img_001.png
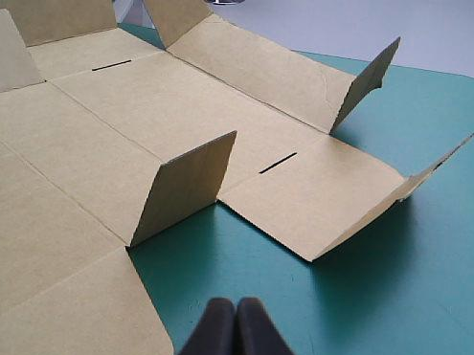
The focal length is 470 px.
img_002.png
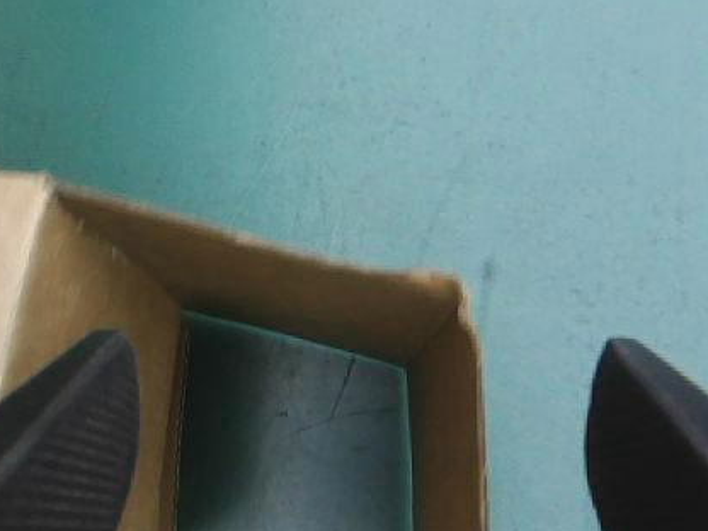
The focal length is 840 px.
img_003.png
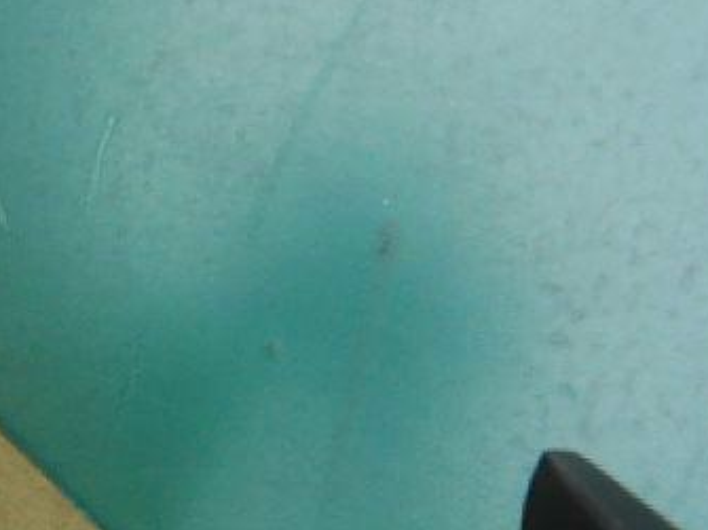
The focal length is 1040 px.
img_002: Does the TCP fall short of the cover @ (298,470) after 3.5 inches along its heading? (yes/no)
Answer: Yes
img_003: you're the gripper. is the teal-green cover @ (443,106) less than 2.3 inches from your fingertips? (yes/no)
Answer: No
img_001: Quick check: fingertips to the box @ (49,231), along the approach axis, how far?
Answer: 8.8 inches
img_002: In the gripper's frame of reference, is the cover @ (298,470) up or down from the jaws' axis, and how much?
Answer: Down by 6.7 inches
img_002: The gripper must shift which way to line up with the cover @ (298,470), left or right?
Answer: Left
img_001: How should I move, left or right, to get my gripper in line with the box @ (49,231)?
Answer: Left
